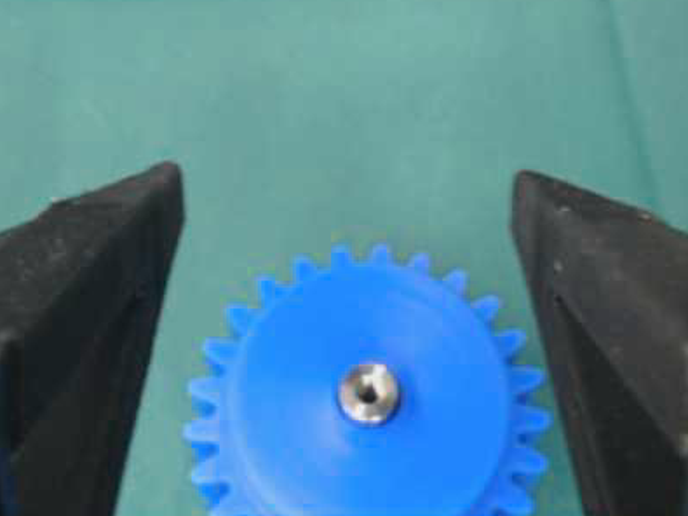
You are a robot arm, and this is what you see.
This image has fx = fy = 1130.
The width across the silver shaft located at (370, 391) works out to 1.2 centimetres.
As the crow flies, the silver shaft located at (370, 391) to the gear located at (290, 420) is 1.7 centimetres.
